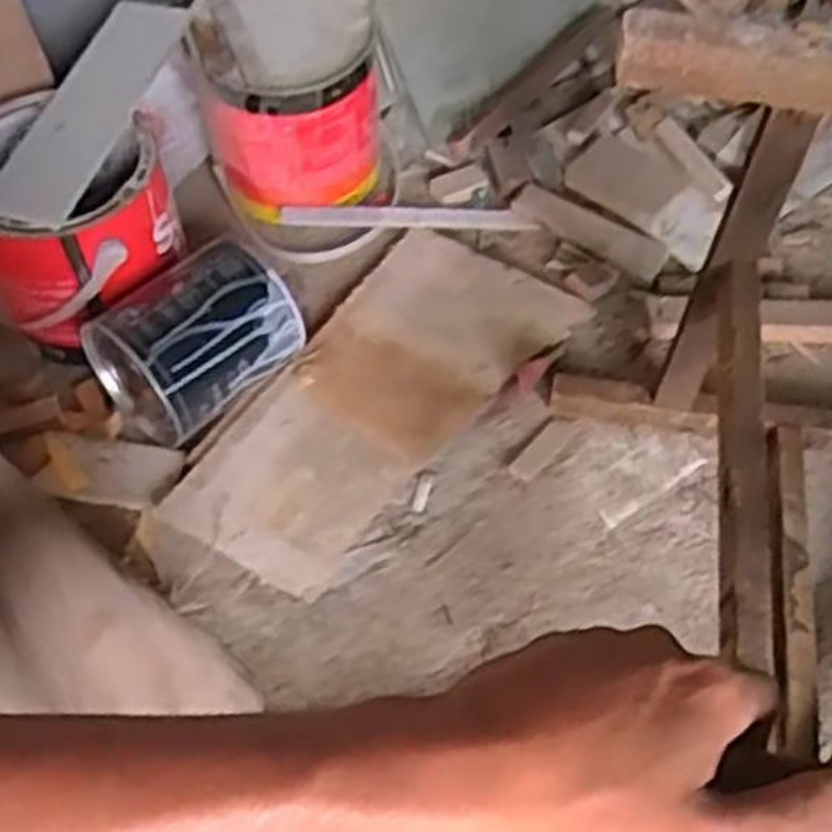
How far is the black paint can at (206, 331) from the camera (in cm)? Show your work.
Edge pixels: (111, 400), (286, 283)
True size ≈ 15.7 cm
Size in pixels = √((286 − 111)² + (400 − 283)²) = 211 px
Focal length ≈ 1080 px
Depth = focal length × true size / size in pixels = 1080 × 15.7 / 211 = 80.4 cm
